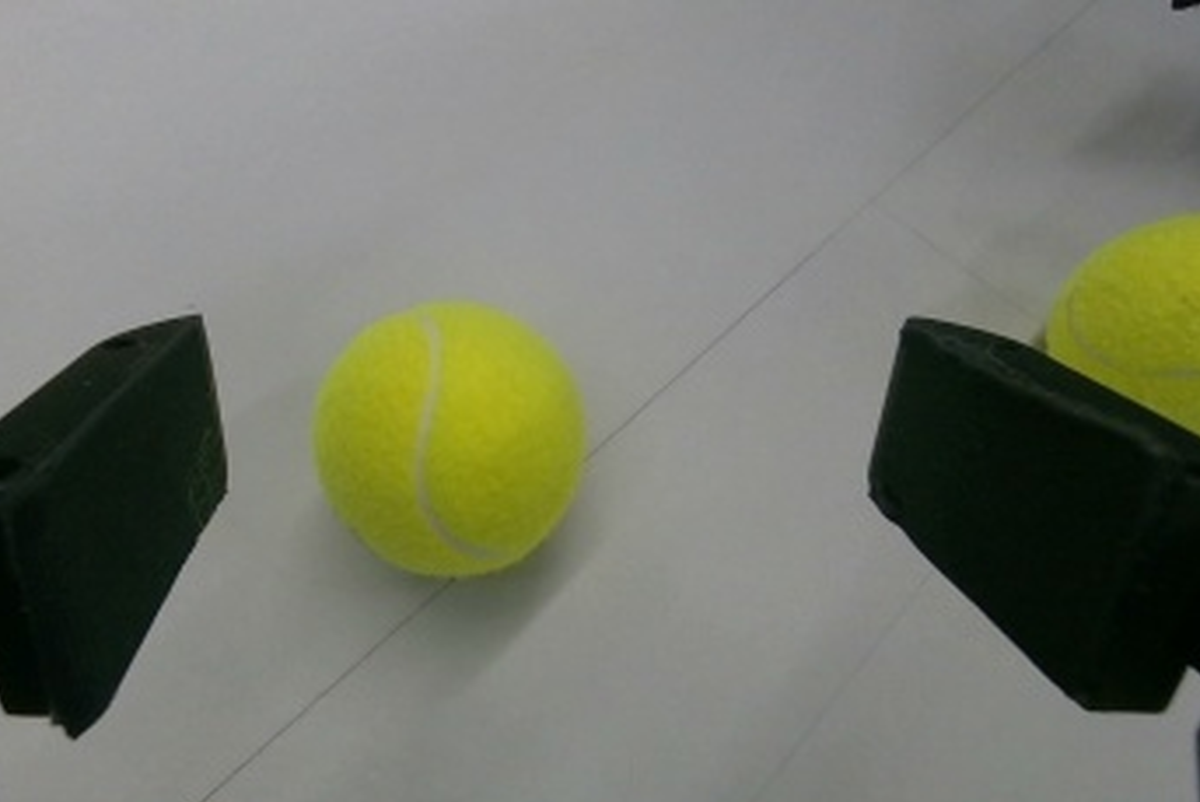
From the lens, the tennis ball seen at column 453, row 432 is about 160mm away.
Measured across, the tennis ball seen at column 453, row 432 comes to 63mm.
